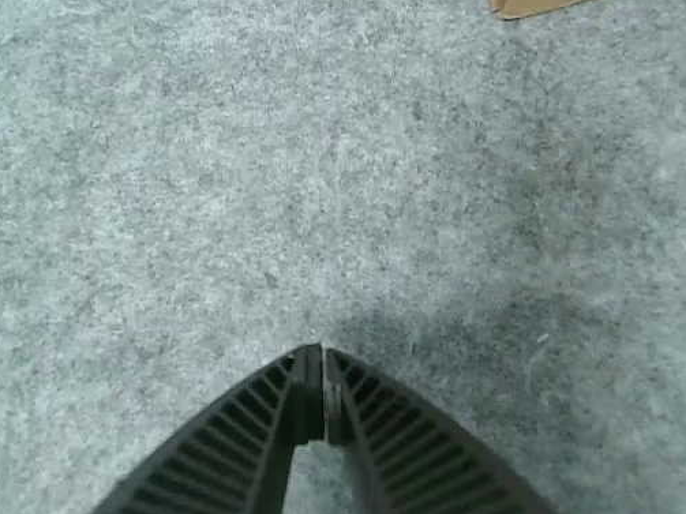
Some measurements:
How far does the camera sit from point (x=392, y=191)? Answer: It's 0.171m away.
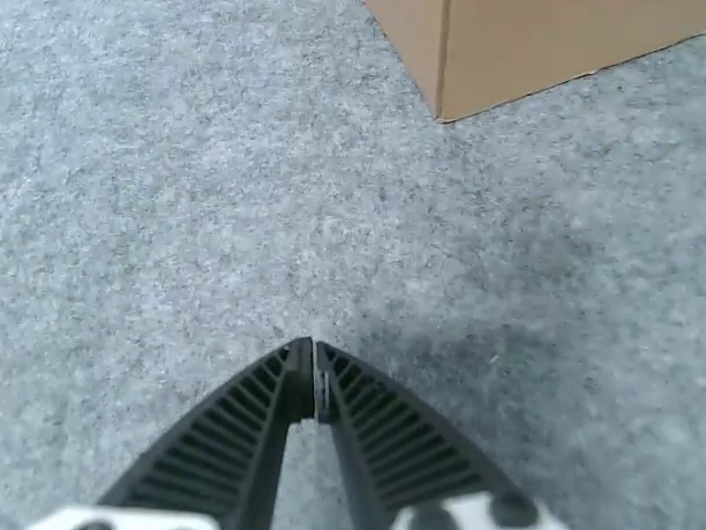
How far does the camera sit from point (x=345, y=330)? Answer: It's 0.176m away.
